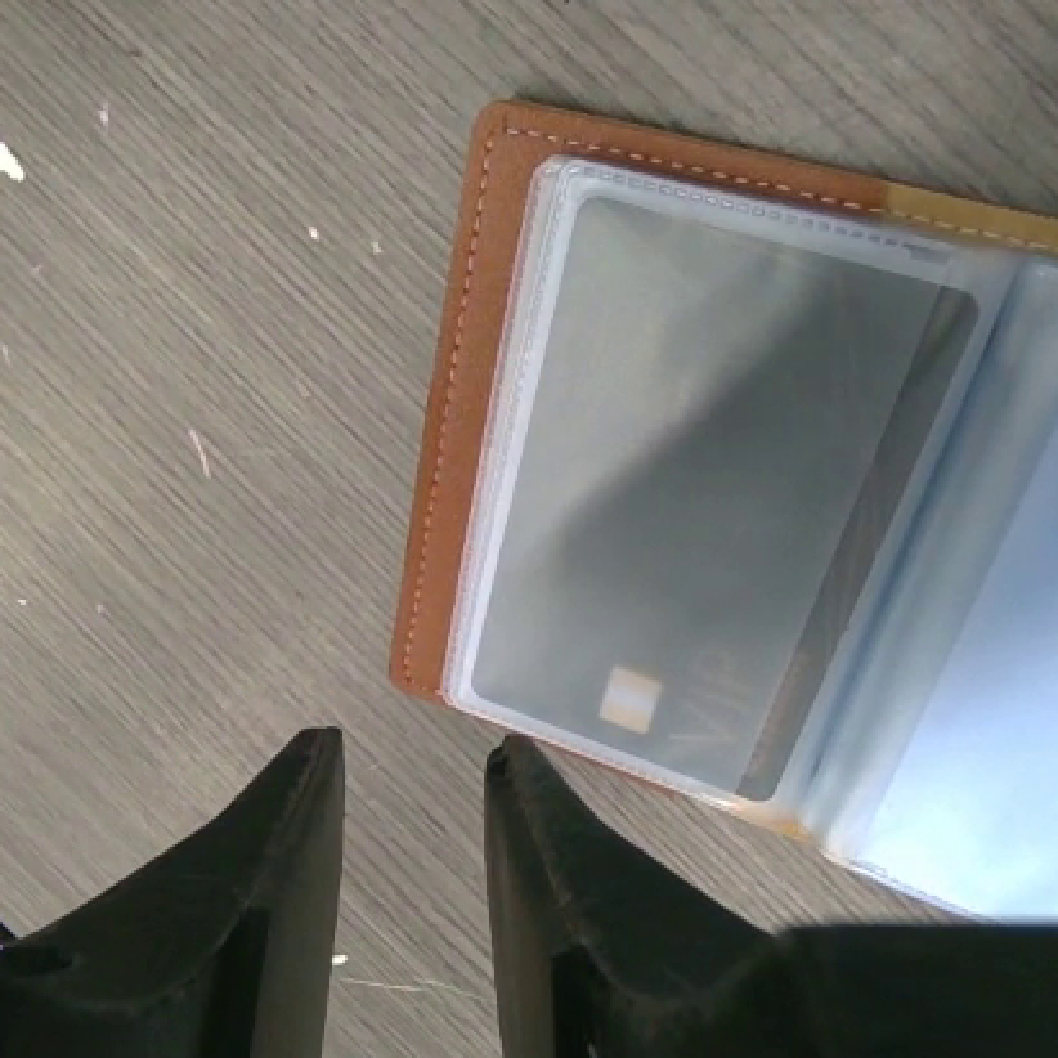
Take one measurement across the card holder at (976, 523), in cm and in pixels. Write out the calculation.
Actual span ≈ 10.0 cm
Edge pixels: (906, 890), (1057, 225)
Apparent span = √((1057 − 906)² + (890 − 225)²) = 682 px
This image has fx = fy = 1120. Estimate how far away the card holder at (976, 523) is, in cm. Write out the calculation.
Depth = focal length × actual span ÷ apparent span = 1120 × 10.0 ÷ 682 = 16.4 cm
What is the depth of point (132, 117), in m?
0.19
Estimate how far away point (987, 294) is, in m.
0.14
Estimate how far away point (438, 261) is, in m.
0.18
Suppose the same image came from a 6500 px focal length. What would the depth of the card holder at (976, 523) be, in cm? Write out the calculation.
Depth = focal length × actual span ÷ apparent span = 6500 × 10.0 ÷ 682 = 95.3 cm
